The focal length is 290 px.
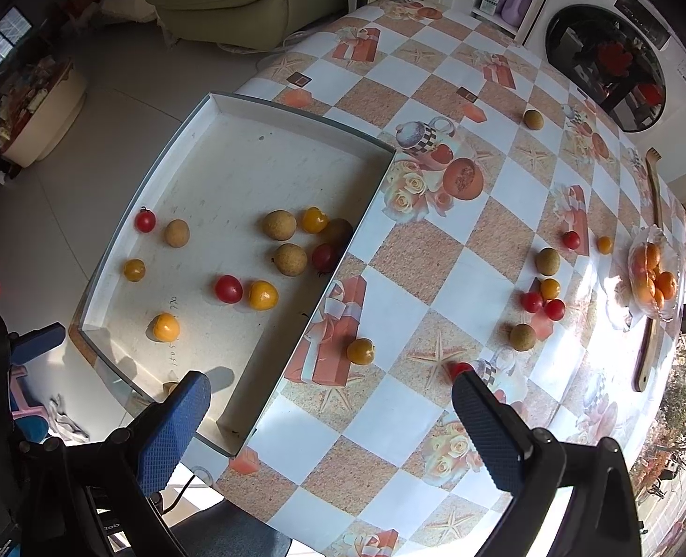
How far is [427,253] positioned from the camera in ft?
0.809

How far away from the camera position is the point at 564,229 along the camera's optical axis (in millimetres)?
250

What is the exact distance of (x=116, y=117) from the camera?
978mm

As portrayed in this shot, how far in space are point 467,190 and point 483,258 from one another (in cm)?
6.9

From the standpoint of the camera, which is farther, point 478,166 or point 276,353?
point 478,166

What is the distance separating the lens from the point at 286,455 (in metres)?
0.216

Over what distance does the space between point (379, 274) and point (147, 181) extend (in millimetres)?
241

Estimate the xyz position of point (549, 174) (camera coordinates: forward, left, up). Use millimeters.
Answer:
(262, -246, 127)

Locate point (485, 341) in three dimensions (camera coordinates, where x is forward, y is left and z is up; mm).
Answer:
(232, -127, -55)

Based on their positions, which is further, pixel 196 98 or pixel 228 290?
pixel 196 98

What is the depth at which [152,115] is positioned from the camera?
0.957 m

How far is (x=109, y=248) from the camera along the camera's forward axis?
21.1cm

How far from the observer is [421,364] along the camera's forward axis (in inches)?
9.03

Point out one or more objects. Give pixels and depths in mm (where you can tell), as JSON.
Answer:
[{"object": "lone brown fruit", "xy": [533, 119], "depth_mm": 257}, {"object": "shallow white tray", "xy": [291, 113], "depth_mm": 238}, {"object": "wooden stick", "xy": [647, 354]}, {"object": "red fruit", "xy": [457, 367]}, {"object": "yellow fruit", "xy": [361, 351], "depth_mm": 216}, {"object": "checked tablecloth", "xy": [431, 253], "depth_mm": 247}]

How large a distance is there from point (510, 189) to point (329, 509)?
1.196 ft

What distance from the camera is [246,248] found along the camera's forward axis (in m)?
0.242

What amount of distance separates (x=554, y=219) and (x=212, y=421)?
1.324ft

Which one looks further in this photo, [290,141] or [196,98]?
[196,98]
